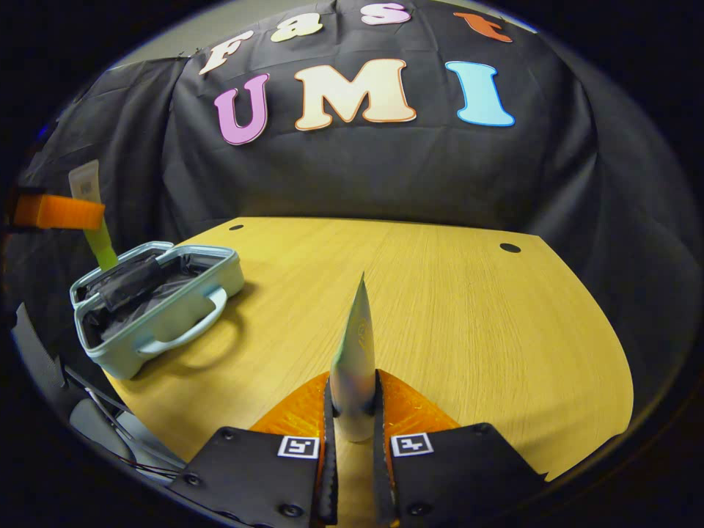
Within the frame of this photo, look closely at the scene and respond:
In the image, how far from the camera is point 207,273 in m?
0.305

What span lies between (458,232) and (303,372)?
0.556m

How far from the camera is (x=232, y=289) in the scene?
14.21 inches

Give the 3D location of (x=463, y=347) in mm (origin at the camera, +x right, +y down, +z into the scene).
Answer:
(141, 120, 254)

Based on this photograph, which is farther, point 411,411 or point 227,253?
point 227,253

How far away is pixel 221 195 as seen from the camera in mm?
796

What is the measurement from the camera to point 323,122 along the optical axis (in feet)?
1.891

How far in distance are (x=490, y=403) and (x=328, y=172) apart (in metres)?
0.724

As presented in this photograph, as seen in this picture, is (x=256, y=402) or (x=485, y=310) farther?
(x=485, y=310)

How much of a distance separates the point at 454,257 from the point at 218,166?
0.887m

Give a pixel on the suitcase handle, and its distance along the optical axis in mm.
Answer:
[188,334], 230 mm

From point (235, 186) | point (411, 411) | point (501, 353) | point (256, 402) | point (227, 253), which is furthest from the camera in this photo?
point (235, 186)

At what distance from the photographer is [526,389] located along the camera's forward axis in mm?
174

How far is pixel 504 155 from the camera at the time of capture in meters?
0.482

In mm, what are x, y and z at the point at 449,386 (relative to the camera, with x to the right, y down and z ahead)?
(107, 151, 205)

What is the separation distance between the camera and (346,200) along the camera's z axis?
0.701 metres

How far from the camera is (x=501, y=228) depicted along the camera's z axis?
59.9 cm

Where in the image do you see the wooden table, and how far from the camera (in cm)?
(441, 294), 36.0 cm

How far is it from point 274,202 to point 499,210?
73.4cm
